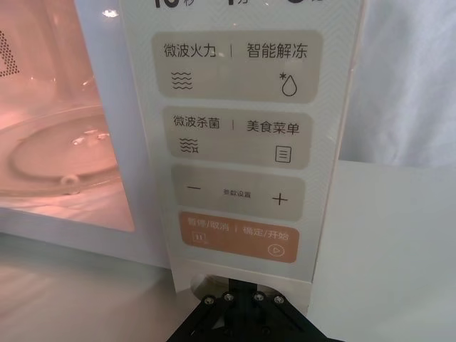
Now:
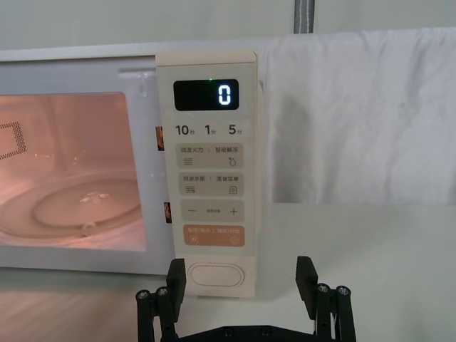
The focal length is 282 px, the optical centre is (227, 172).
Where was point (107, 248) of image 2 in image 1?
[81, 220]
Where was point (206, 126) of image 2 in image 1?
out of view
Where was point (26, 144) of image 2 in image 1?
[17, 63]
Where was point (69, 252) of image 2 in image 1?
[33, 219]
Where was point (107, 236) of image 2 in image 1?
[89, 198]
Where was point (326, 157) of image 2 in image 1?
[425, 98]
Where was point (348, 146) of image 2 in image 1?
out of view
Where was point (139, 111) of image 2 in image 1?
out of view
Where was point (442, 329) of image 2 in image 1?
out of view
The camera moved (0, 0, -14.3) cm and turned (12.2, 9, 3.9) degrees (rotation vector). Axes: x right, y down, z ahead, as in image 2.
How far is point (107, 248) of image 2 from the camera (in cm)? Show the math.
Same point in image 1: (81, 220)
Lens distortion: small
Corrected for the turn = (81, 220) rotated by (-12.2, -9, -3.9) degrees = (12, 308)
Parallax in x = 12 - 107 = -95 px
Pixels from centre = 12 - 227 = -215 px
Depth = (focal length × move right - pixels from centre × move ahead) / parallax = (282 × 0 - (-215) × (-14.3)) / (-95) = (0 - 3074.5) / (-95) = -3074.5 / (-95) = 32.4 cm
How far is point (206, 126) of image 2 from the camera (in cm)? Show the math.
Same point in image 1: out of view, so can't triangulate
Depth by eye ≈ 23.5 cm
